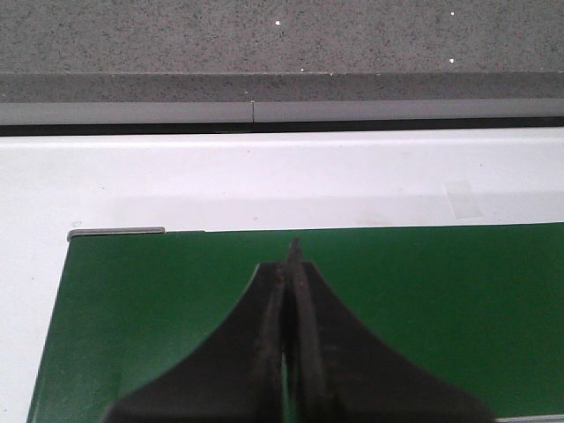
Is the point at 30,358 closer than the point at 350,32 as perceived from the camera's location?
Yes

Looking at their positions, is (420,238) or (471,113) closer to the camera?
(420,238)

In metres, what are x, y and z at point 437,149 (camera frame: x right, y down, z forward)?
(0.182, -0.050, 0.510)

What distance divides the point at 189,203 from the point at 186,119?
0.346 feet

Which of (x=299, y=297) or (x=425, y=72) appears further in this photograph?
(x=425, y=72)

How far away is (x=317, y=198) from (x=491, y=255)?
0.582ft

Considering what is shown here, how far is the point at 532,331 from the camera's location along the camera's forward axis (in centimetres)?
32.8

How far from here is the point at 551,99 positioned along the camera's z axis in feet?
1.62

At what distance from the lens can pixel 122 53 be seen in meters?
0.44

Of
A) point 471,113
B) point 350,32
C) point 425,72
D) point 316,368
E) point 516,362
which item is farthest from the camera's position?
point 471,113

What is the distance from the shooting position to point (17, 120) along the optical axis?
0.49 metres

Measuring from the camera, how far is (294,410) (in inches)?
2.94

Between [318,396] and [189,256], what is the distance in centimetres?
30.3

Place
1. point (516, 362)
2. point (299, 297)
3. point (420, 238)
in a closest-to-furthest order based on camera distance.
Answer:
1. point (299, 297)
2. point (516, 362)
3. point (420, 238)

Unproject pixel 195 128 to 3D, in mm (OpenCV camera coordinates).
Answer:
(-104, -76, 513)

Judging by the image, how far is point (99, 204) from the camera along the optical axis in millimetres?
451

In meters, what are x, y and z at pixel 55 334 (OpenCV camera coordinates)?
(-0.165, 0.103, 0.317)

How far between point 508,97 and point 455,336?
288 millimetres

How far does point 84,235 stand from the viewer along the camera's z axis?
35.8cm

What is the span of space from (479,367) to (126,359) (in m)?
0.25

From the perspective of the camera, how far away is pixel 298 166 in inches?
19.27

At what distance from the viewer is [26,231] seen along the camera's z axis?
0.43 metres

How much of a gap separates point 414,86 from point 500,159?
0.472 feet
